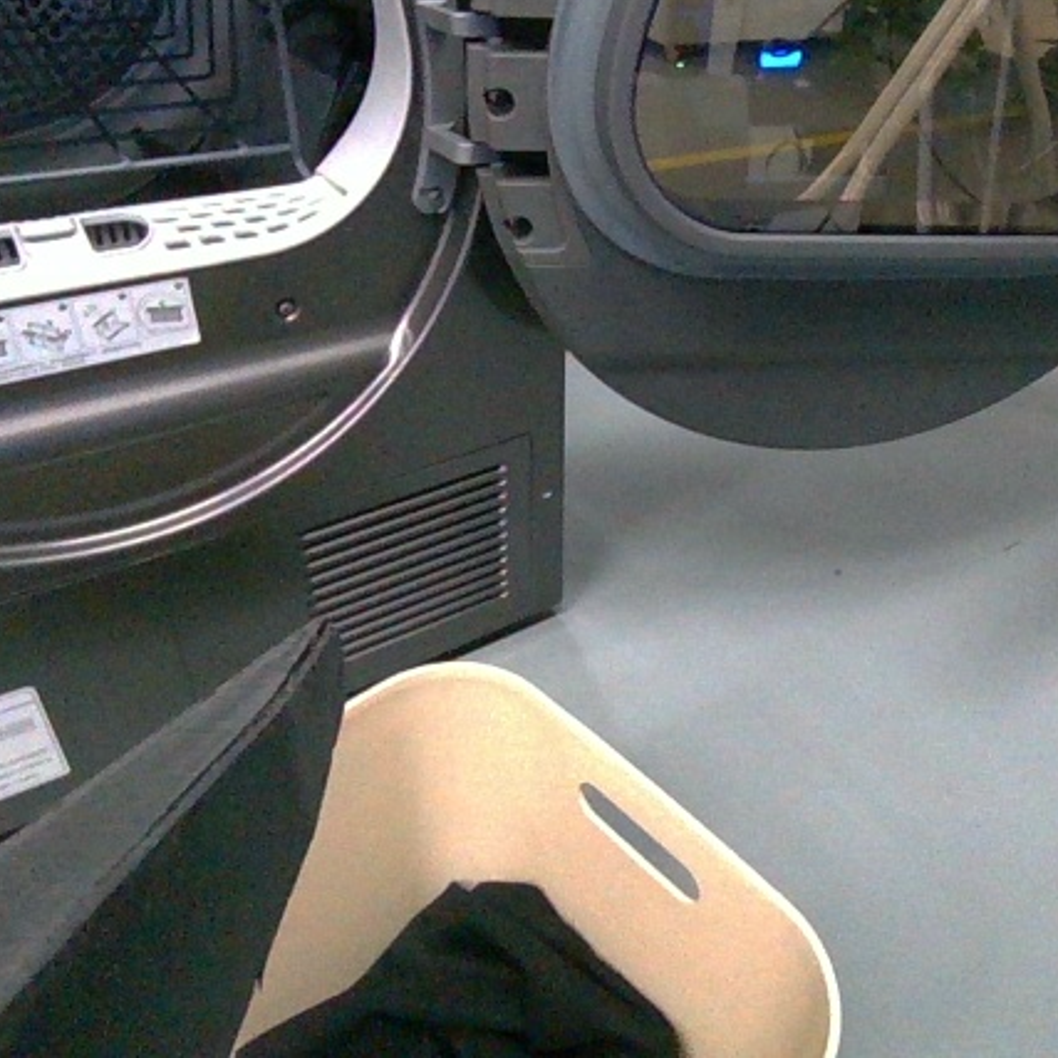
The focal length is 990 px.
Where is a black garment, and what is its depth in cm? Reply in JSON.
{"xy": [474, 987], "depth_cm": 49.6}
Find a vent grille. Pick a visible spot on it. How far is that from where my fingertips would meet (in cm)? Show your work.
Where the fingertips would meet: pixel (743, 657), depth ≈ 10.2 cm
Vent grille: pixel (410, 566), depth ≈ 73.6 cm
Forward = object depth − fingertip depth = 73.6 − 10.2 = 63.4 cm
Right of the fingertips ≈ -18.4 cm
Down from the fingertips ≈ 4.7 cm
Distance = √(forward² + right² + down²) = √(63.4² + (-18.4)² + 4.7²) = 66.2 cm
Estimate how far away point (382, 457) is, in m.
0.68
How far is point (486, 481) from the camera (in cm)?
74.3
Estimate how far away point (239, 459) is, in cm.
61.2
